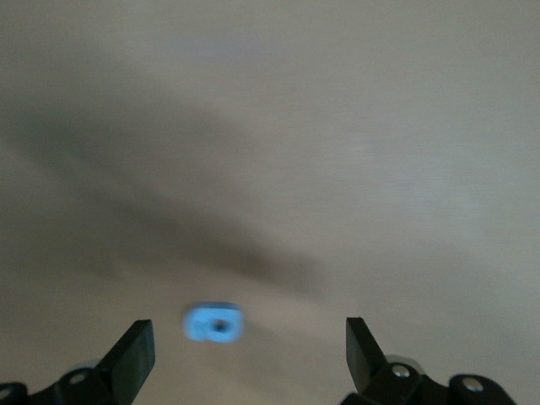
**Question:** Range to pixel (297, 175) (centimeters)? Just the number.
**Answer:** 19.9

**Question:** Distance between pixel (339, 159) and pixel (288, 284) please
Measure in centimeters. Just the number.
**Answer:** 8.6

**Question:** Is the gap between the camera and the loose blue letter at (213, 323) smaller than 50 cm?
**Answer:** Yep

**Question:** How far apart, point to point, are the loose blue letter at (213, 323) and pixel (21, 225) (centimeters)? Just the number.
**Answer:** 13.5

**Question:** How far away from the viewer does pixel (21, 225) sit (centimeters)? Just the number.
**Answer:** 20.2

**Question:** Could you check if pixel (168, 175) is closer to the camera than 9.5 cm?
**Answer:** Nope

